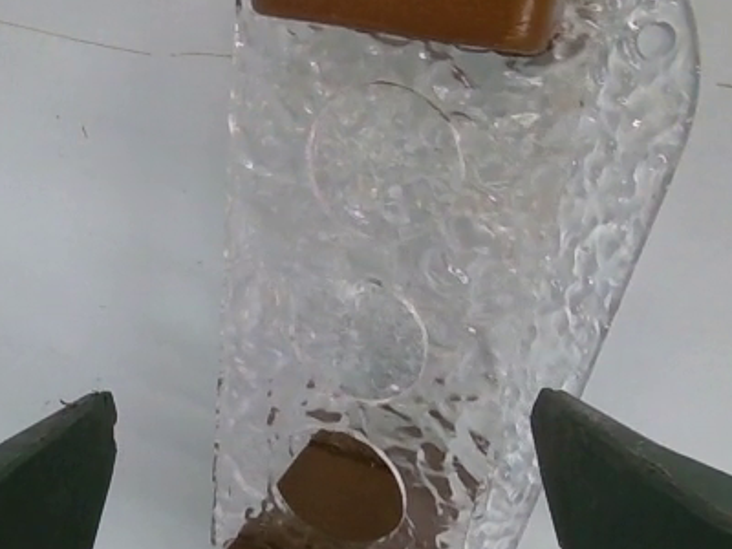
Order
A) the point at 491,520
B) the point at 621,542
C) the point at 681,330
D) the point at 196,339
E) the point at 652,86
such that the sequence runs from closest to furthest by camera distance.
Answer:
the point at 621,542 < the point at 652,86 < the point at 681,330 < the point at 491,520 < the point at 196,339

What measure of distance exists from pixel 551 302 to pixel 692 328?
0.137ft

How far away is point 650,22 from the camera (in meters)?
0.191

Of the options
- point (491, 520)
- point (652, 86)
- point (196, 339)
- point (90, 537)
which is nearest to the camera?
point (90, 537)

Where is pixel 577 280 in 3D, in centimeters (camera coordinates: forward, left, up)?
(22.3, -6.5, -0.2)

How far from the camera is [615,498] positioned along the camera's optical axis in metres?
0.108

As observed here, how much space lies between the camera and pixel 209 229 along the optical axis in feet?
0.870

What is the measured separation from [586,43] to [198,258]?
0.156 metres

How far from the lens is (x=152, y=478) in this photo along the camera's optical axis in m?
0.328

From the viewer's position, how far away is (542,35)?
127 millimetres

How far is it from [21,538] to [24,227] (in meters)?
0.227

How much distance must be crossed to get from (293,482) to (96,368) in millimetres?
135

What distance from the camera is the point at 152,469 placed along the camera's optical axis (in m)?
0.325

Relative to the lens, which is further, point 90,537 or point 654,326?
point 654,326

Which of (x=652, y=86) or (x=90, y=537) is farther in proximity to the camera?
(x=652, y=86)

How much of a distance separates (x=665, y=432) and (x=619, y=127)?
101 millimetres

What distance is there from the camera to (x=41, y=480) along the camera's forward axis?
106mm

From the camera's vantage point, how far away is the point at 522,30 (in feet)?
0.415

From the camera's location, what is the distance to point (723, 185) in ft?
0.661

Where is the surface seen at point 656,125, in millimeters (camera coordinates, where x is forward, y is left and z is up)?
(200, -79, 41)

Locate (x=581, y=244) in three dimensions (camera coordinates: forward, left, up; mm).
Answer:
(219, -65, 9)
